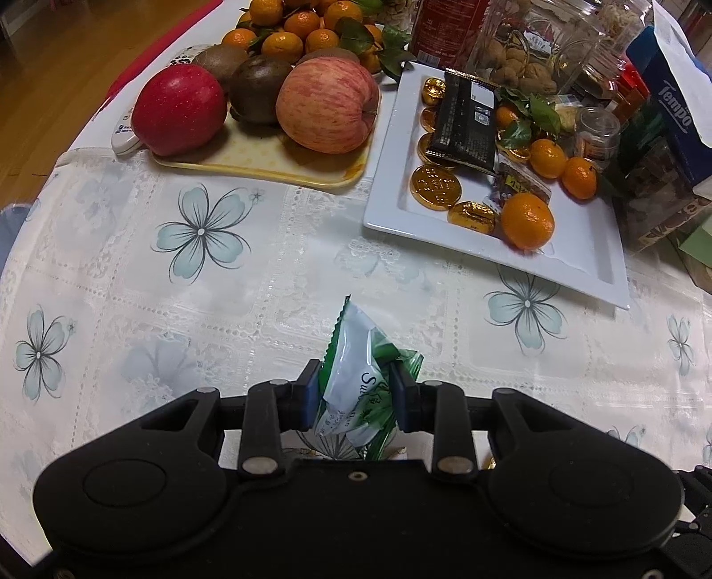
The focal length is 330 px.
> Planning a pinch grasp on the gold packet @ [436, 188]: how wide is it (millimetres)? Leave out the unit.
41
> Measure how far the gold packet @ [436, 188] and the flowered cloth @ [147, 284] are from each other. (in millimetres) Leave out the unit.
231
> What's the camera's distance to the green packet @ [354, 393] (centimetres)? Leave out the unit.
13.3
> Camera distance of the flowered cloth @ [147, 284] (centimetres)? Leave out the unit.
20.4
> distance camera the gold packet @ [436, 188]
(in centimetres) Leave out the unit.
24.7
